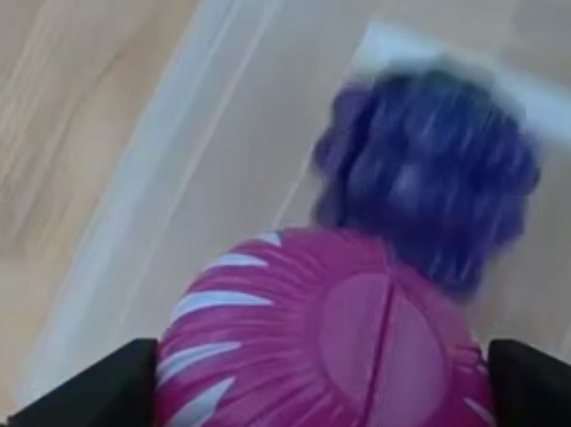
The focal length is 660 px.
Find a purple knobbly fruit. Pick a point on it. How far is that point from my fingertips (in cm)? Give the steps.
Where the fingertips would meet: at (333, 375), depth ≈ 11.0 cm
Purple knobbly fruit: at (428, 158), depth ≈ 13.1 cm
Ahead = object depth − fingertip depth = 13.1 − 11.0 = 2.1 cm
Right of the fingertips ≈ 2.1 cm
Down from the fingertips ≈ -3.9 cm
Distance = √(ahead² + right² + down²) = √(2.1² + 2.1² + (-3.9)²) = 4.9 cm
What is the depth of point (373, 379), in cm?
8.8
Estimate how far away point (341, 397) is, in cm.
8.6
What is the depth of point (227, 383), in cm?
8.8
